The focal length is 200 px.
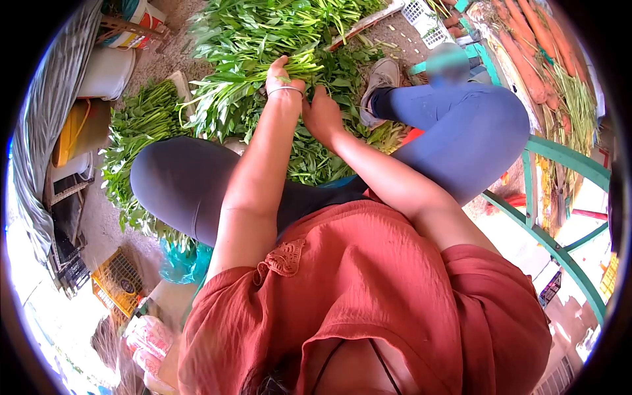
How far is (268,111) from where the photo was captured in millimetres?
284

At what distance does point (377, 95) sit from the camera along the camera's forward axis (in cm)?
45.2

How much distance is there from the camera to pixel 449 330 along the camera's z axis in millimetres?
96

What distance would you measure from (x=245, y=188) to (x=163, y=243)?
0.734 meters

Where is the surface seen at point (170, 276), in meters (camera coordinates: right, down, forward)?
(-0.612, 0.290, 0.647)

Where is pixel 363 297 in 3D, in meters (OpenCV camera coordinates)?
(0.036, 0.071, 0.145)

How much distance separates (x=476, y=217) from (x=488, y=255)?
84.6 cm

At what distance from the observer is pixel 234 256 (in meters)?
0.209

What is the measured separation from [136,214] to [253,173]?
65.2 centimetres

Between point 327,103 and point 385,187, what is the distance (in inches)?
7.16

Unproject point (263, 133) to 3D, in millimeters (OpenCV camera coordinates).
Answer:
(-80, -108, 278)

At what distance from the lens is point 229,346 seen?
123 mm

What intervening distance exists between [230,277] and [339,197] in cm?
20.8

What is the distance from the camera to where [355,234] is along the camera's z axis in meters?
0.226

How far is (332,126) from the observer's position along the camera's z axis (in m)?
0.333

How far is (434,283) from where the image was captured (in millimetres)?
131

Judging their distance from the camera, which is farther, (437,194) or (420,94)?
(420,94)

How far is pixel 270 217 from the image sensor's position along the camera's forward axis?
289 mm

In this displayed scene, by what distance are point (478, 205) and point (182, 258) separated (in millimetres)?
1285
